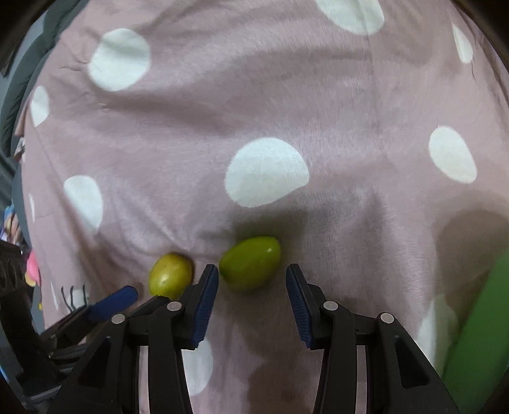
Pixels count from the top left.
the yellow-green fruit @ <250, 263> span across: 0.042 m.
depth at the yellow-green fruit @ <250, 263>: 0.120 m.
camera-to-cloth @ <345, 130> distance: 0.146 m.
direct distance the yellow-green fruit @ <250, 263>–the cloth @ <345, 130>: 0.136 m.
